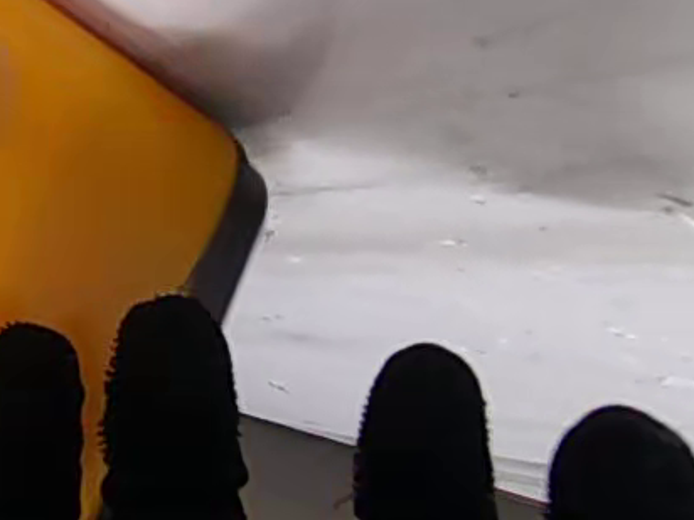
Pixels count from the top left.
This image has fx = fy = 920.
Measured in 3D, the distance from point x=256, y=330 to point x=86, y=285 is 19.7 cm.
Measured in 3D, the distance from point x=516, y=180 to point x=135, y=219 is 7.0 cm.
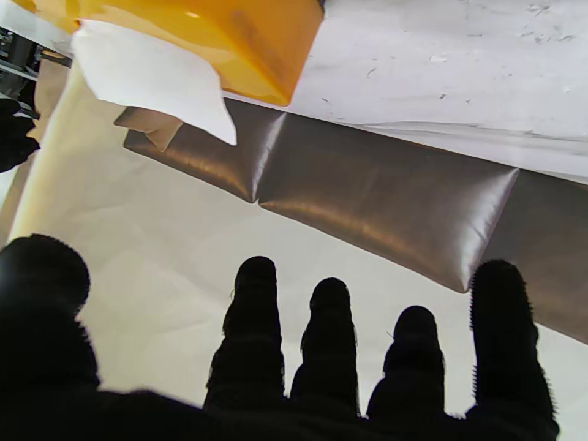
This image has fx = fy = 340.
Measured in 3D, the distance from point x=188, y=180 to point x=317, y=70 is 42.6 cm.
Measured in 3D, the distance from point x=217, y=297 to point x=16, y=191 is 71.1 cm.
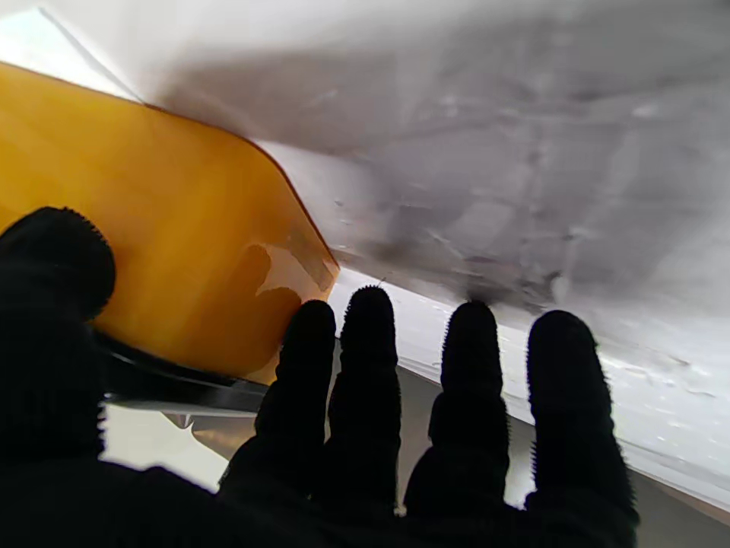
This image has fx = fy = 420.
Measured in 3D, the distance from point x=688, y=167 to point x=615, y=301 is 5.0 cm.
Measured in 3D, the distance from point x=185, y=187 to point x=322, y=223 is 5.3 cm.
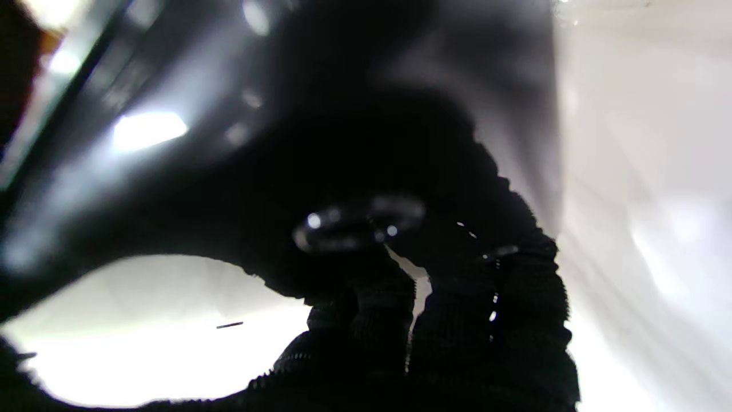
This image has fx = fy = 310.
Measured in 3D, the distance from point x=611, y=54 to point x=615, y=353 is 12.1 cm.
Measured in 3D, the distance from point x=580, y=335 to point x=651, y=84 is 11.6 cm.
